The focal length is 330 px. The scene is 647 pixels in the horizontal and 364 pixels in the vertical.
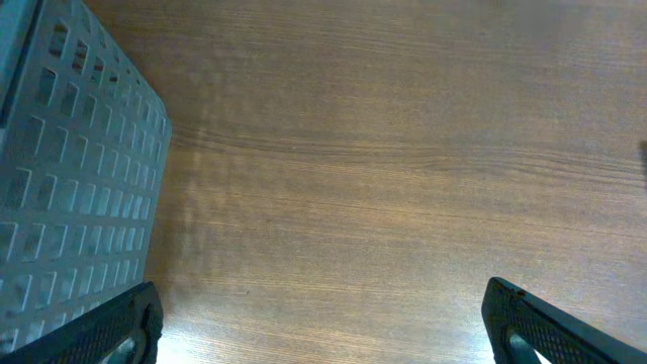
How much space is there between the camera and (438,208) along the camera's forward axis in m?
0.444

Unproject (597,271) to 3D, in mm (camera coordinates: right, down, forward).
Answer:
(357, 118, 426)

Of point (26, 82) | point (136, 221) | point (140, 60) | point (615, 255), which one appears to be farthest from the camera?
point (140, 60)

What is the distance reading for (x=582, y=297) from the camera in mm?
420

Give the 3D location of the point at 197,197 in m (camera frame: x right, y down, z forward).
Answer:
(-0.176, 0.022, 0.451)

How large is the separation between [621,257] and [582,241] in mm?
51

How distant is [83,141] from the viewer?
26.6 cm

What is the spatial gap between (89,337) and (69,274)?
265mm

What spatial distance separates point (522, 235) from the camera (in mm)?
436

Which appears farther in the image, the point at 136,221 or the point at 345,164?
the point at 345,164

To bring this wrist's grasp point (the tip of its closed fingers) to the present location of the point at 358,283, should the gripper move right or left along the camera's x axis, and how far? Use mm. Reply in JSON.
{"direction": "right", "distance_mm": 44}

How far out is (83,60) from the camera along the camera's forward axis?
0.259m

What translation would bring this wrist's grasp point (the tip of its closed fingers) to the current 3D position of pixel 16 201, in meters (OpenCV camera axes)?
(-0.194, -0.021, 0.111)

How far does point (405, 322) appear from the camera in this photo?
418mm

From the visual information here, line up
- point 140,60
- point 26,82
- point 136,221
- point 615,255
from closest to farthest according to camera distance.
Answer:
point 26,82 < point 136,221 < point 615,255 < point 140,60

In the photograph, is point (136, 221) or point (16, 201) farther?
point (136, 221)

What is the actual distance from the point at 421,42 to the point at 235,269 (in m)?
0.420

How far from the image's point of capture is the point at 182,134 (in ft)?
1.535

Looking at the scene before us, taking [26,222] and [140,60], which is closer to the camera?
[26,222]

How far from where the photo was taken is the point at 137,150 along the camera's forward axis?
36.8 centimetres

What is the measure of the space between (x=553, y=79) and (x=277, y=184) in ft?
1.408

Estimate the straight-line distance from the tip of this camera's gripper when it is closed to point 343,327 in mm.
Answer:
358

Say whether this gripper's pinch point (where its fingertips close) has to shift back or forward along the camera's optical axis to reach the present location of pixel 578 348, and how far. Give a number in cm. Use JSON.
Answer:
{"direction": "back", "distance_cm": 3.2}

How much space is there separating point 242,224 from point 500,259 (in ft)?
1.138

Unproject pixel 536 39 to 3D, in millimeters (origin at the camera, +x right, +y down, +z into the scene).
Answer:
(317, -213, 489)

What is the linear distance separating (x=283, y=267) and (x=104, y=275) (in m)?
0.198

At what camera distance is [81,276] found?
11.25 inches
